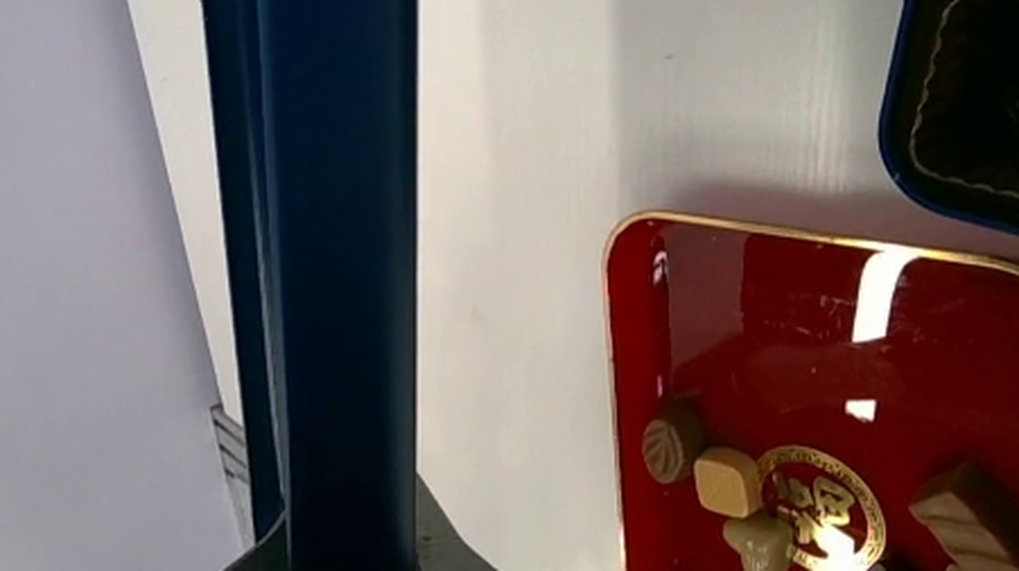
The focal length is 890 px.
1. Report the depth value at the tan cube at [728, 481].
35.2 cm.
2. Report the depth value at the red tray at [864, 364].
29.8 cm.
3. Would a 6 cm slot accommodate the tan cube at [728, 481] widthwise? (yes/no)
Yes.
